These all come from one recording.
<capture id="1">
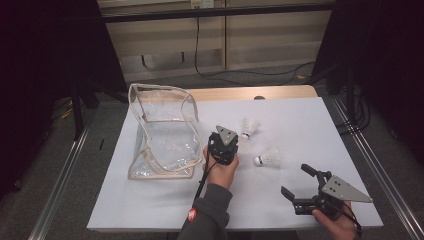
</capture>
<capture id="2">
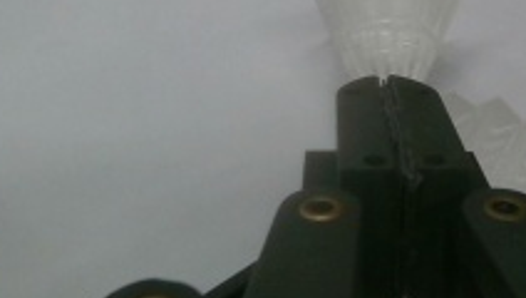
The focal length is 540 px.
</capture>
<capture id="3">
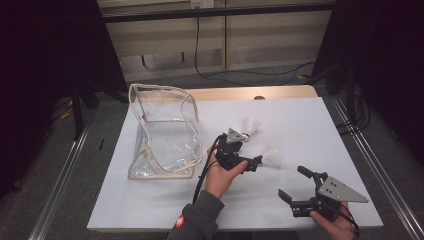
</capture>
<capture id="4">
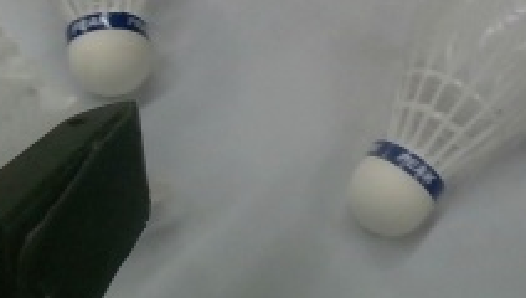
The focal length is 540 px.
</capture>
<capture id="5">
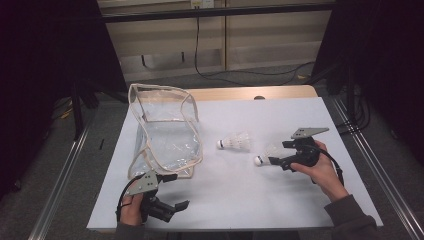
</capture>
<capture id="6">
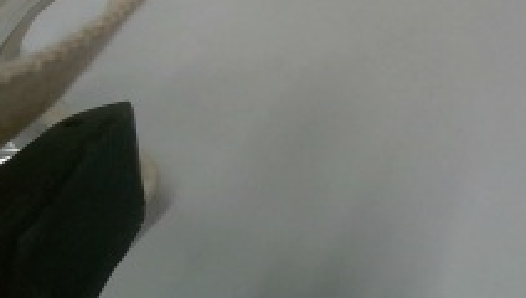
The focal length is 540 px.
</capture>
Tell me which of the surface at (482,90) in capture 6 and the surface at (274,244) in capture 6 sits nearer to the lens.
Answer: The surface at (274,244) in capture 6, it seems.
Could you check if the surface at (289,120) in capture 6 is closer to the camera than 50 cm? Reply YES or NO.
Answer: YES
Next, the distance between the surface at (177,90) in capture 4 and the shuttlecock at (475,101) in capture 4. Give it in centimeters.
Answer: 10.3 cm or so.
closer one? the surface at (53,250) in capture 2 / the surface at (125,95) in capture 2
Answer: The surface at (53,250) in capture 2, I think.
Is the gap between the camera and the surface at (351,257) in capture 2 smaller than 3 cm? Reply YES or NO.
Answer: NO
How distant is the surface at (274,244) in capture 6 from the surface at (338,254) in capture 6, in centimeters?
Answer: Estimated: 2.0 cm.
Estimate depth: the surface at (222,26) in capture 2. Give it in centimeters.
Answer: I'd say 26.1 cm.
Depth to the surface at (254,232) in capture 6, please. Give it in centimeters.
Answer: Approximately 17.1 cm.
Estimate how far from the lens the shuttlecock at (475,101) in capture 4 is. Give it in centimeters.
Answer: About 15.5 cm.
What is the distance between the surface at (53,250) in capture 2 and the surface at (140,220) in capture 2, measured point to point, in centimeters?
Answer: approx 2.8 cm
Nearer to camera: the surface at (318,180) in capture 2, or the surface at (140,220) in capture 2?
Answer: The surface at (318,180) in capture 2.
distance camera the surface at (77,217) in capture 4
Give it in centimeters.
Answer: The camera is 7.5 cm from the surface at (77,217) in capture 4.
